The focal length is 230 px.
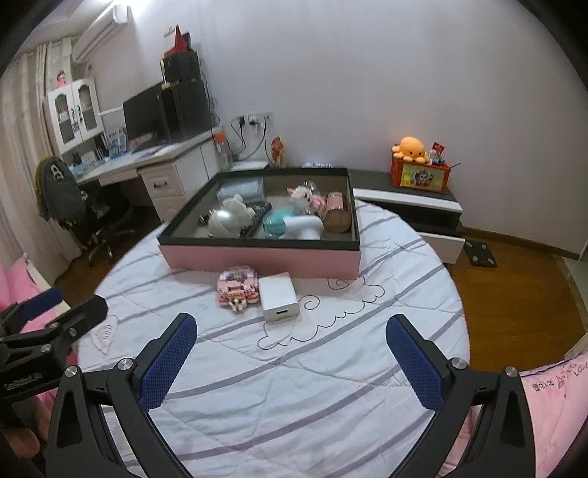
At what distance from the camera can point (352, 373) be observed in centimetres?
18.5

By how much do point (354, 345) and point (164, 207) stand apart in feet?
4.390

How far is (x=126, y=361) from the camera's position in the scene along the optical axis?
0.204ft

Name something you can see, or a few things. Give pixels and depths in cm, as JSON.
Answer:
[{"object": "pink box", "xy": [257, 257], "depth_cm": 27.5}, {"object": "pink brick-built toy", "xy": [237, 287], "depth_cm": 25.6}, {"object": "orange plush", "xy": [410, 148], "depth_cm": 96.5}, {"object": "white charger block", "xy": [278, 299], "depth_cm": 24.1}]

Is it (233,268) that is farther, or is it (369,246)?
(369,246)

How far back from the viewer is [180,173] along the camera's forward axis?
105.0 cm

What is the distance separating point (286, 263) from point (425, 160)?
1100 mm

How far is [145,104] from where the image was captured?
111.8 cm

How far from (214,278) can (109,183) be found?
153.6 cm

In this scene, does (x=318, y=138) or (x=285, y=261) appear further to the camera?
(x=318, y=138)

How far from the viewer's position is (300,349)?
0.212m

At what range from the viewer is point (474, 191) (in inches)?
44.42

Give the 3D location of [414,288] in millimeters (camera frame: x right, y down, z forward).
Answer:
(154, 45, 247)

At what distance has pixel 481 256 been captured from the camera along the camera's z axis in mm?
1151

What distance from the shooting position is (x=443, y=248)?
1030 millimetres

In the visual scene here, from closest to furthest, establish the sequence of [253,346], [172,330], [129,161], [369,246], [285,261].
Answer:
[172,330]
[253,346]
[285,261]
[369,246]
[129,161]

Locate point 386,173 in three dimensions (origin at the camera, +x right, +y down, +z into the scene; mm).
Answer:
(598, -488, 1260)

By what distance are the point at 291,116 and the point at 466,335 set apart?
4.510ft
